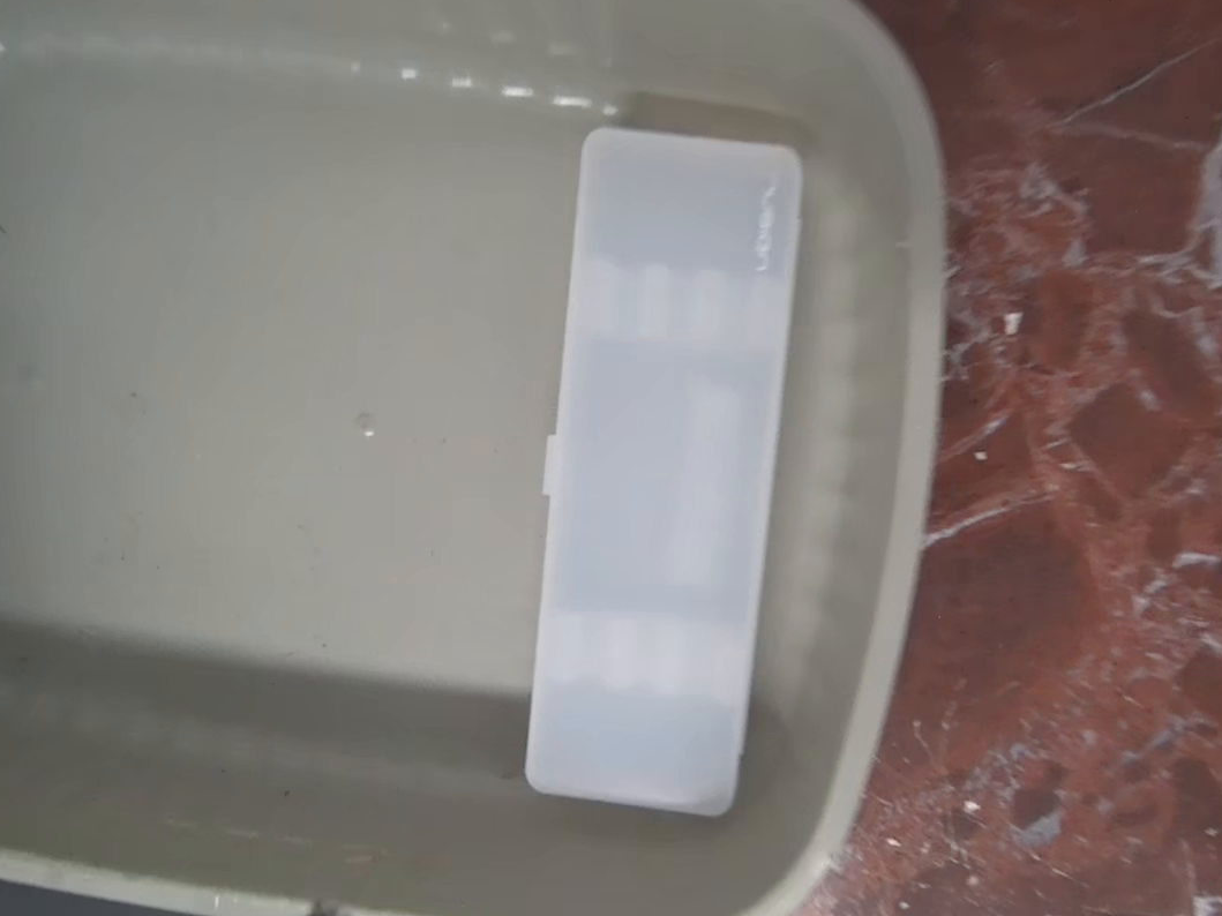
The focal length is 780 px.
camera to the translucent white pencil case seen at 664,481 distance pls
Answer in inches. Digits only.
9.6

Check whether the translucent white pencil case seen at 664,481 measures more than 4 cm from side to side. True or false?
true

